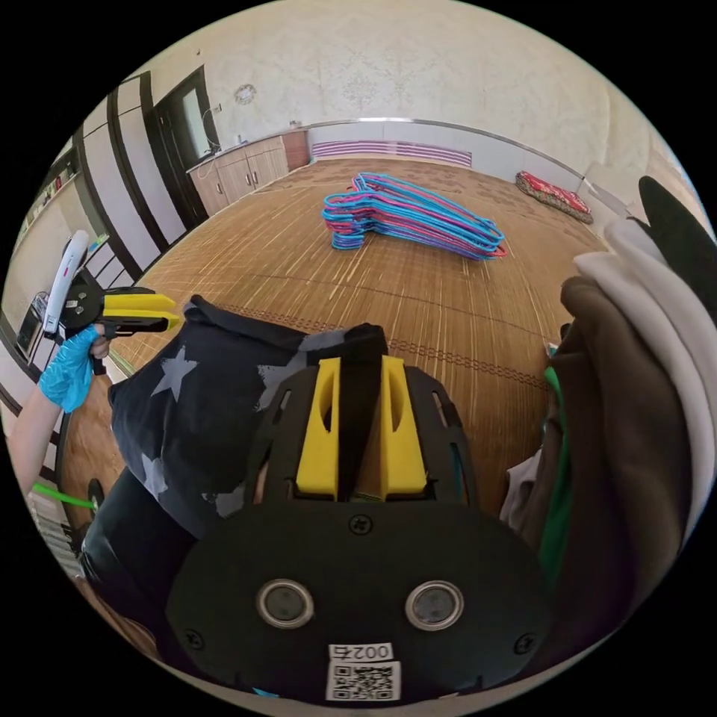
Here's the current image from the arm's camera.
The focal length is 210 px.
Depth to pixel (187, 382), please. -> 8.4 inches
Is pixel (180, 346) or is pixel (517, 461) the farther one from the camera? -> pixel (180, 346)
How much distance lies between pixel (352, 173) and pixel (180, 346), point to point? -> 46.9 inches
Tell me how far into the scene pixel (352, 173) sits, measured from the camera. -> 33.8 inches
distance from camera to pixel (426, 328)? -> 10.8 inches
distance camera pixel (179, 302) -> 13.7 inches
